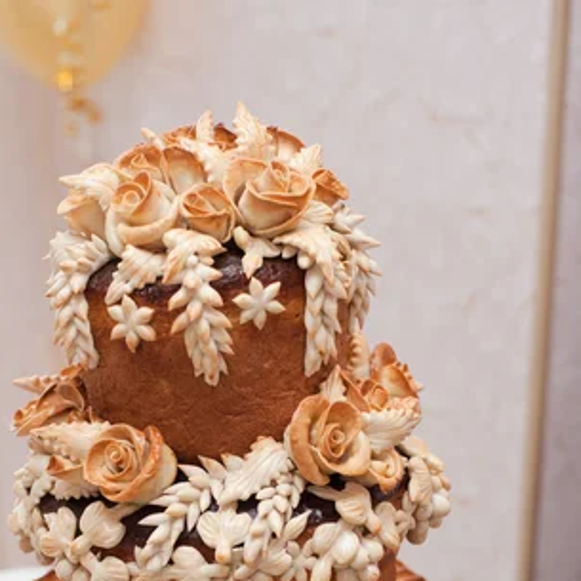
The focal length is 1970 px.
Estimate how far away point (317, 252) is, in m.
1.066
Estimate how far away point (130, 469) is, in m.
1.077
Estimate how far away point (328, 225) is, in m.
1.099
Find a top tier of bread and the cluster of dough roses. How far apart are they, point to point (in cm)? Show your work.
Top tier of bread: pixel (208, 280), depth ≈ 106.3 cm
Cluster of dough roses: pixel (200, 187), depth ≈ 107.6 cm
Difference in the image plane ≈ 5.3 cm
Depth difference = 107.6 − 106.3 = 1.3 cm
Total distance = √(difference in the image plane² + depth difference²) = √(5.3² + 1.3²) = 5.5 cm
